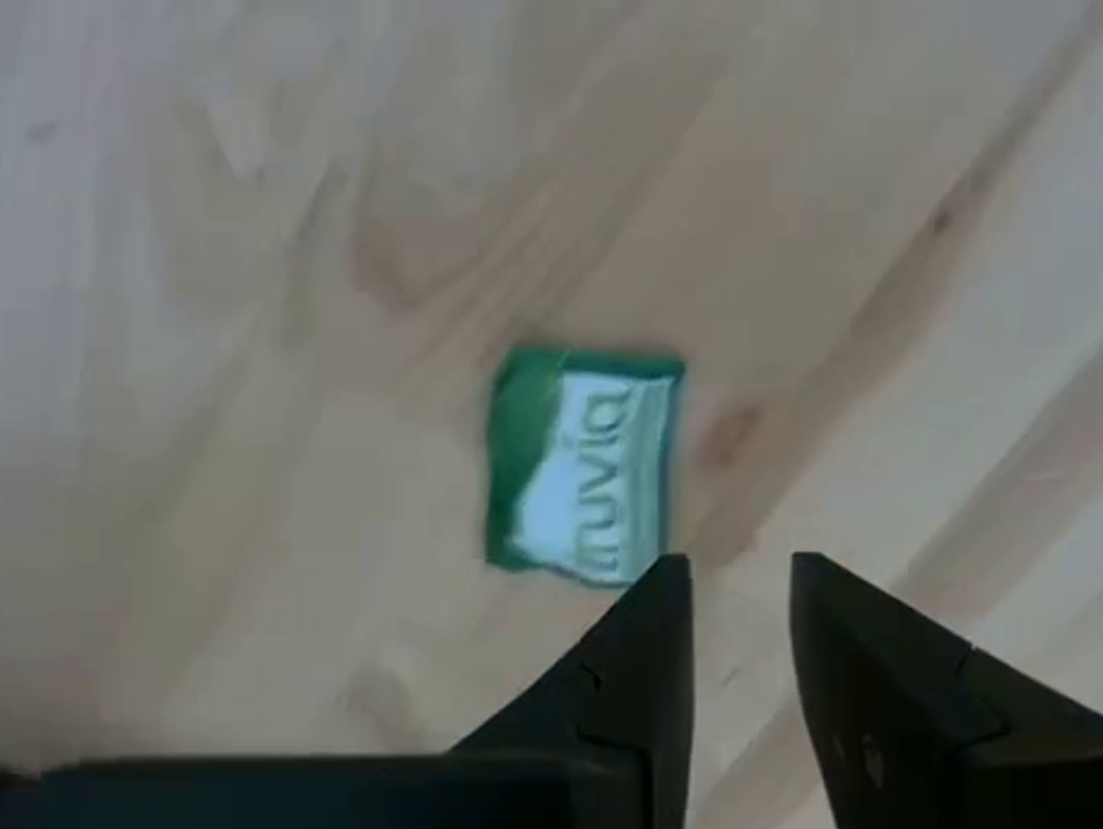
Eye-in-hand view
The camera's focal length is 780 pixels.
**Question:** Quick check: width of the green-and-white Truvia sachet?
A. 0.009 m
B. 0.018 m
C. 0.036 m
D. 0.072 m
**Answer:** C

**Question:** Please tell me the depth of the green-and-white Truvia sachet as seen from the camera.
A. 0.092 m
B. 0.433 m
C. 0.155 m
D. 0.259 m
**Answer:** C

